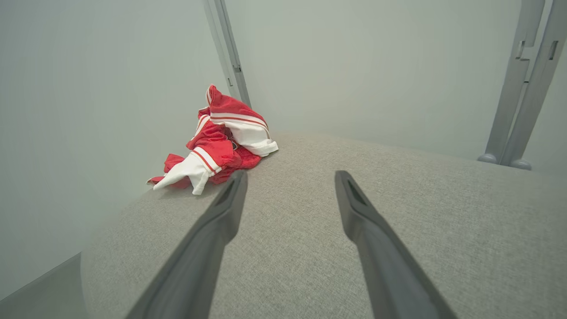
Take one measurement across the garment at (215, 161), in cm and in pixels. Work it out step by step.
Actual size ~ 19.2 cm
Opposite edges: (194, 194), (250, 108)
Apparent size = sqrt((250 - 194)**2 + (194 - 108)**2) = 103 px
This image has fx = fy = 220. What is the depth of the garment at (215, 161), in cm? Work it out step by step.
Distance from the camera = focal length * actual size / apparent size = 220 * 19.2 / 103 = 41.0 cm
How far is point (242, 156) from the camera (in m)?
0.424
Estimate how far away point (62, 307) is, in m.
0.596
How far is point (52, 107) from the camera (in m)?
0.606
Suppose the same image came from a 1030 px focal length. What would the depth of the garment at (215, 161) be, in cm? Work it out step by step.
Distance from the camera = focal length * actual size / apparent size = 1030 * 19.2 / 103 = 192.0 cm
